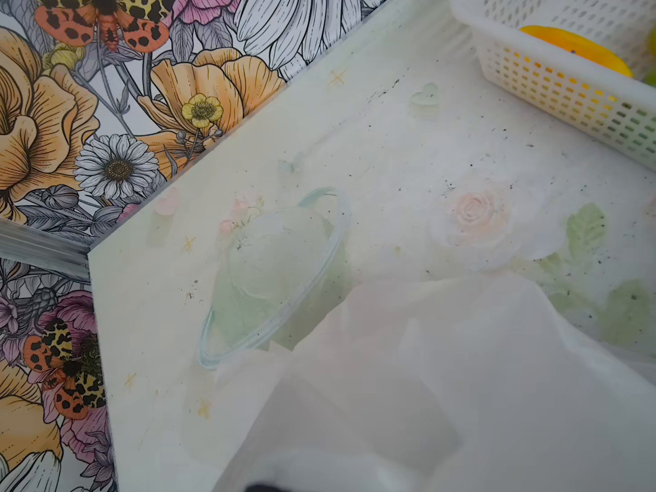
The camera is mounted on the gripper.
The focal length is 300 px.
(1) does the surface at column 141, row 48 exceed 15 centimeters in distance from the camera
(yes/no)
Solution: Yes
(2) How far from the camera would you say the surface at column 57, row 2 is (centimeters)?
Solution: 29.0 centimeters
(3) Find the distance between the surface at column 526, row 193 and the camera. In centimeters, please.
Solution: 34.0 centimeters
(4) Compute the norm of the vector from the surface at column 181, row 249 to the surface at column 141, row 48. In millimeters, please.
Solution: 262 millimeters
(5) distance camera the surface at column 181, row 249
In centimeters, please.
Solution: 45.5 centimeters
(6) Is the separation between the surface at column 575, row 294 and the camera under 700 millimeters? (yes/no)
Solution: Yes
